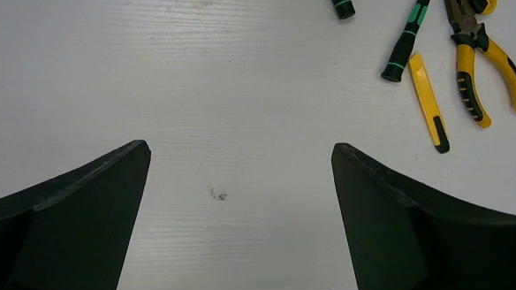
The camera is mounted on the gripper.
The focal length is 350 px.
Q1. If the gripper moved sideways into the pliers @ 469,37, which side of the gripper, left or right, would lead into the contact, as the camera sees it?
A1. right

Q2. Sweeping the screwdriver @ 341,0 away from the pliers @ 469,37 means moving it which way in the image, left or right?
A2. left

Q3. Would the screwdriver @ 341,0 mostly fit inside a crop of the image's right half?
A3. yes

